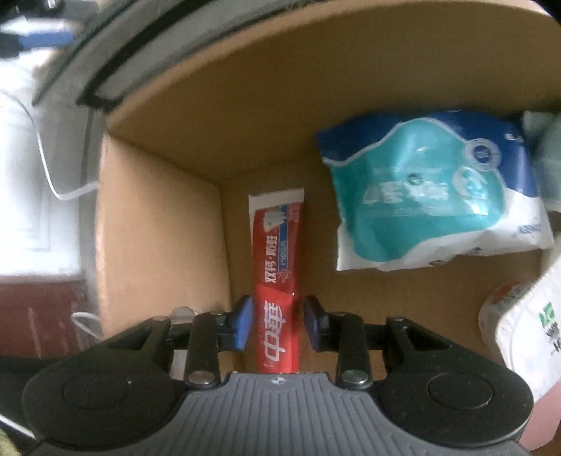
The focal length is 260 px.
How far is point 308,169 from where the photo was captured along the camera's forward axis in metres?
0.182

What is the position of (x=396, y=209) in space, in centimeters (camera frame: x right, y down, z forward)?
(5.9, -1.5, 12.1)

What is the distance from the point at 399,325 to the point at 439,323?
0.320ft

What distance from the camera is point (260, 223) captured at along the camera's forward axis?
0.591ft

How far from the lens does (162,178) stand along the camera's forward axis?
0.152 meters

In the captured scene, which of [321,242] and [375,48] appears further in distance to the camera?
[321,242]

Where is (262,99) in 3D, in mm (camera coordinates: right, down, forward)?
(-8, -69, 116)

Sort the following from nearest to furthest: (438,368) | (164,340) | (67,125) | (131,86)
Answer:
(438,368), (164,340), (67,125), (131,86)

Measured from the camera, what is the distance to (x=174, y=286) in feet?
0.493

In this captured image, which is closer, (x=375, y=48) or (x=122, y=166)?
(x=375, y=48)

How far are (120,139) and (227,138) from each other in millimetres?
64

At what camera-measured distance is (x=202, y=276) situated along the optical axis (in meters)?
0.177

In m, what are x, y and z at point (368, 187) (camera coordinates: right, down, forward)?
(0.047, -0.027, 0.130)

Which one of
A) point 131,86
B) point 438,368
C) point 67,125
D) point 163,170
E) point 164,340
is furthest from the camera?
point 131,86

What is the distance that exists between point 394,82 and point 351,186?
6.3 cm

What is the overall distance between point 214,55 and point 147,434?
0.403ft

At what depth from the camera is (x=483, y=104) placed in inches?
4.49

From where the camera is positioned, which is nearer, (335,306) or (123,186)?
(123,186)

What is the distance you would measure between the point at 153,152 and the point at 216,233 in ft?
0.266

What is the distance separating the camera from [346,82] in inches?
4.26

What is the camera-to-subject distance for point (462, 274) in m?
0.145

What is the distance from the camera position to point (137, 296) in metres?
0.122

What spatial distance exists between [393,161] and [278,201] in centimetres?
8.9
